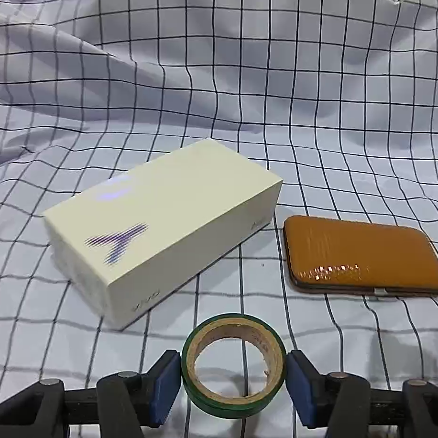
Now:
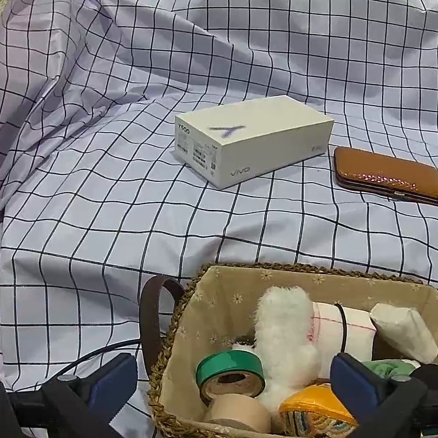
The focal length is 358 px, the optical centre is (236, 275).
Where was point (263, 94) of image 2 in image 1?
[181, 126]
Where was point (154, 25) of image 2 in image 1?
[31, 47]
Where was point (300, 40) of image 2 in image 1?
[229, 48]
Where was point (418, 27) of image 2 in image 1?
[387, 23]
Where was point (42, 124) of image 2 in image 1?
out of view
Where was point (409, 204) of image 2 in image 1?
[394, 309]
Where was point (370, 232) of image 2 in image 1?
hidden
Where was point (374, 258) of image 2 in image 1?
hidden
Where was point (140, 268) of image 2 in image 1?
out of view
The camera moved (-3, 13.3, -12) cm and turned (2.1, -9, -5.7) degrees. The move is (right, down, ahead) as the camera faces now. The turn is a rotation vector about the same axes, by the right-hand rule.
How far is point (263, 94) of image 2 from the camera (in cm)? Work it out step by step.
In image 1: (181, 126)
Lens distortion: too large to triangulate
Depth: about 56.1 cm
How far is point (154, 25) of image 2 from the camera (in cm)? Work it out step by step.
In image 1: (31, 47)
Lens distortion: too large to triangulate
Depth: about 47.2 cm
